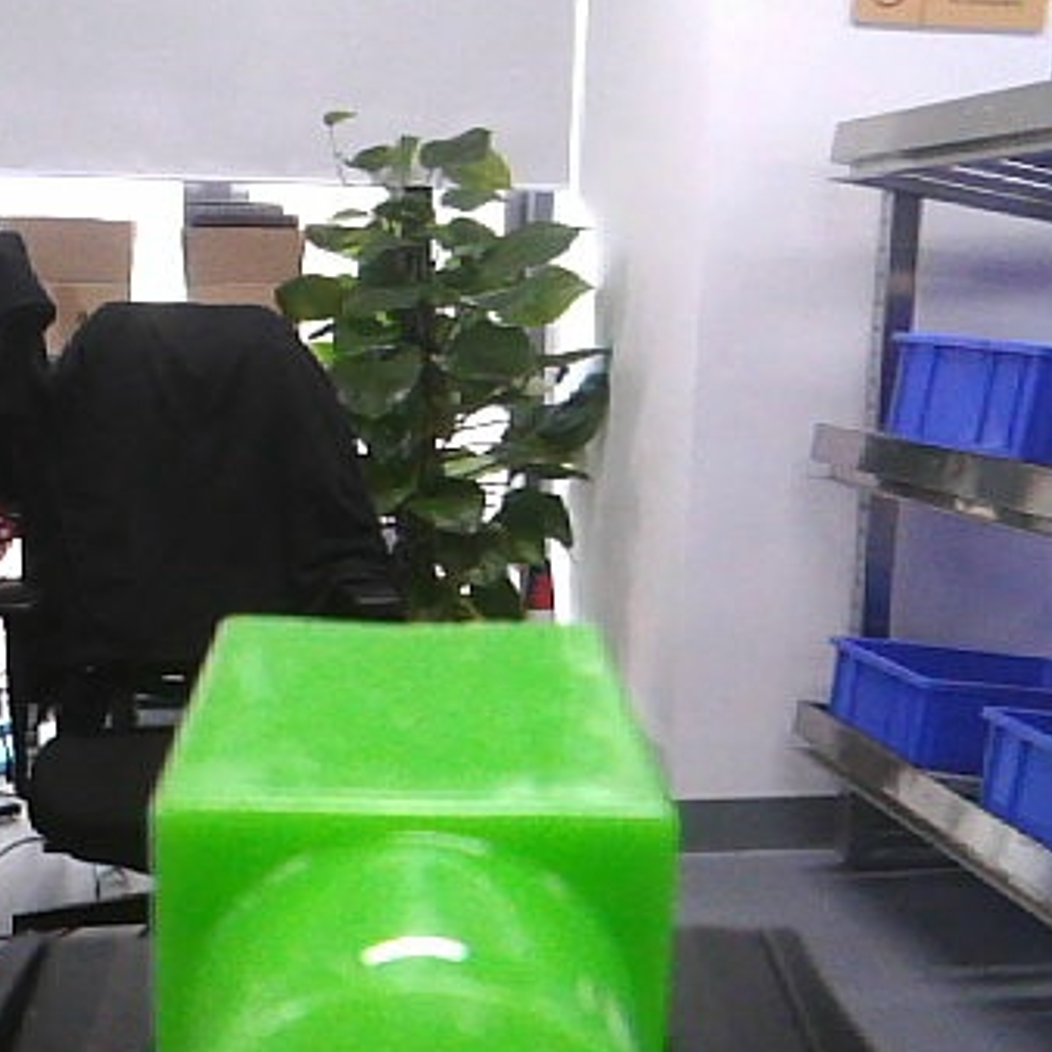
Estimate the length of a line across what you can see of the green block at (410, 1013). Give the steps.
Physical size ≈ 2.9 cm
Edge pixels: (154, 1013), (667, 1013)
Size in the image = 667 − 154 = 513 px
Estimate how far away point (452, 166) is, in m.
3.458
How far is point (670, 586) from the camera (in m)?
3.052
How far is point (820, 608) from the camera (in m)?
3.022
